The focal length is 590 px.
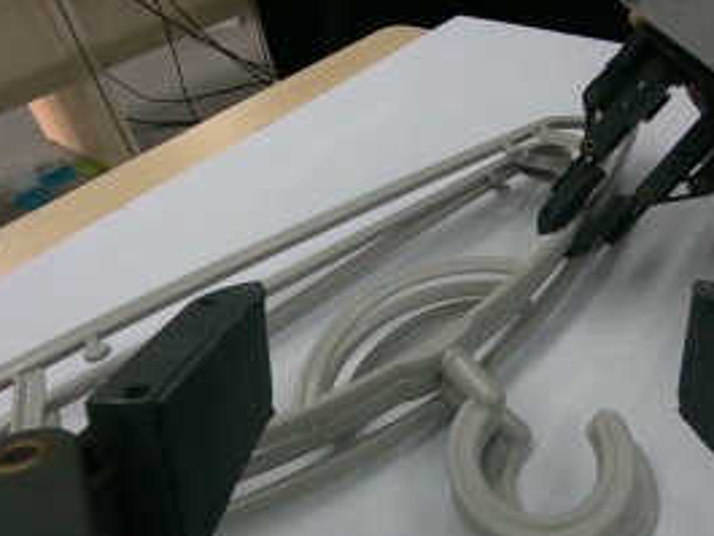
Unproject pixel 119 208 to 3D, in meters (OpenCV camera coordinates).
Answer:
(-0.160, -0.040, 0.424)

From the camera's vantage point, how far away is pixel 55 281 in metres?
0.38

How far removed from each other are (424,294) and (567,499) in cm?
11.2

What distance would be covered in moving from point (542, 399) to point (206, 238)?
233 millimetres

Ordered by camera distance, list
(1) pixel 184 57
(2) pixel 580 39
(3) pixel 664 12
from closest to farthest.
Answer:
(3) pixel 664 12 → (2) pixel 580 39 → (1) pixel 184 57

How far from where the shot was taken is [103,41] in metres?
1.56

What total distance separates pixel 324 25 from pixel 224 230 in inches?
48.21

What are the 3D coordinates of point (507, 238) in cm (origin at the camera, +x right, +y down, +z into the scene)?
(8.8, -1.7, 33.3)

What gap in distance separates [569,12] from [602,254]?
865mm

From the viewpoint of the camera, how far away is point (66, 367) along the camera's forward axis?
0.31 m

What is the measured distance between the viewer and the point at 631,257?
0.30 meters

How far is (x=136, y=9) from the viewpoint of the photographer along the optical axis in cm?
156.9

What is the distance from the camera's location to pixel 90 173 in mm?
1883

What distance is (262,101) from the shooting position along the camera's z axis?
0.57m

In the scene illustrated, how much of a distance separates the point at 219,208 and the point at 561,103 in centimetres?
26.5

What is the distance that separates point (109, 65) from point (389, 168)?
1423 millimetres

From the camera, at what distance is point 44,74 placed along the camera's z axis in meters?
1.51

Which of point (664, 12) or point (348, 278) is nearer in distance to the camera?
point (664, 12)

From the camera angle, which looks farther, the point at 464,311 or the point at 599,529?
the point at 464,311

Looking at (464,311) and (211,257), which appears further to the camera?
(211,257)

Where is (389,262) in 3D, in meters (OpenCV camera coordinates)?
(0.019, -0.003, 0.335)

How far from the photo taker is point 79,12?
149.4 centimetres

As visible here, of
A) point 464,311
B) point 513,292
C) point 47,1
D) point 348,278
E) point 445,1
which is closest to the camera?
point 513,292
